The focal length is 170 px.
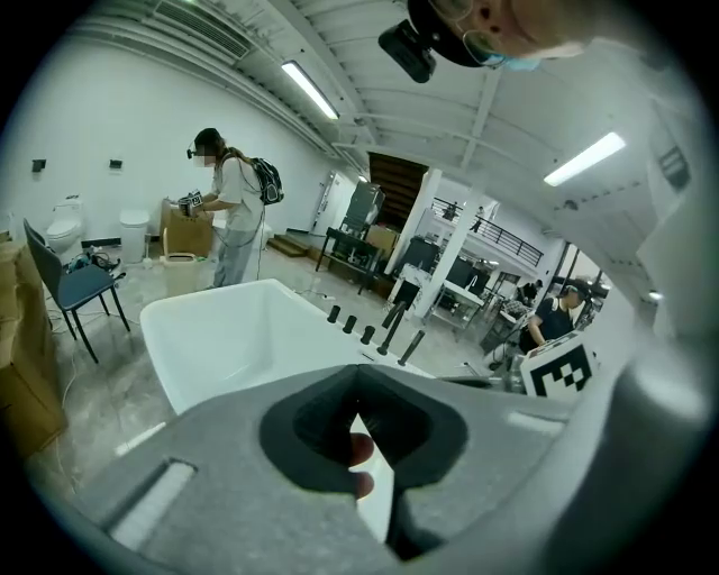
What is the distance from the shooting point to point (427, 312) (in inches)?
116.00

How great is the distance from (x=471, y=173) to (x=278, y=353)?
3.706 meters

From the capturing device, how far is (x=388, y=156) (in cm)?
317.9

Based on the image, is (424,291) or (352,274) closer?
(424,291)

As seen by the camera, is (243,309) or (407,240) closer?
(243,309)

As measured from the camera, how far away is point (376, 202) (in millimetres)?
3430

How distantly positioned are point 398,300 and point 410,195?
9.116ft

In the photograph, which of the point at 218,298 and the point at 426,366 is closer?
the point at 218,298

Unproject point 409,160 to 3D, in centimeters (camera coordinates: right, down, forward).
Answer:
(92.2, -243.7, 280.8)

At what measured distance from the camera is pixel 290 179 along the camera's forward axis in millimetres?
3342

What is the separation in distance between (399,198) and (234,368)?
4.633 m

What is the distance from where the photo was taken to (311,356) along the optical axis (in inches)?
33.79

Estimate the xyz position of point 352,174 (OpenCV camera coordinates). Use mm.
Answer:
(-334, -3694, 5092)

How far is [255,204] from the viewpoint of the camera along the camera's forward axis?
1.151 metres

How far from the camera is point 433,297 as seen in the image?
2.867 metres

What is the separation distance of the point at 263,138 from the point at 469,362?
5157 mm

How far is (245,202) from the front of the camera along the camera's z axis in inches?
42.21
